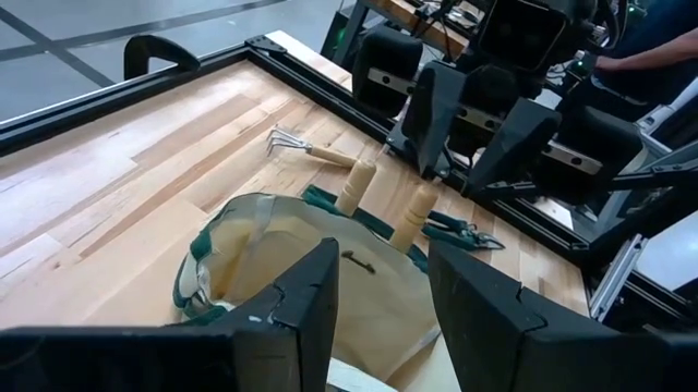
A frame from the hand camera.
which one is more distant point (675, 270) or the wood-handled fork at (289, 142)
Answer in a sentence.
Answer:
Point (675, 270) is the more distant one.
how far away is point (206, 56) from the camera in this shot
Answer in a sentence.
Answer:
Its depth is about 0.58 m.
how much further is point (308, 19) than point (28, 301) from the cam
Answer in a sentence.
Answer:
Point (308, 19) is 3.02 m farther back.
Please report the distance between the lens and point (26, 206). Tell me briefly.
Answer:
Maybe 0.32 m.
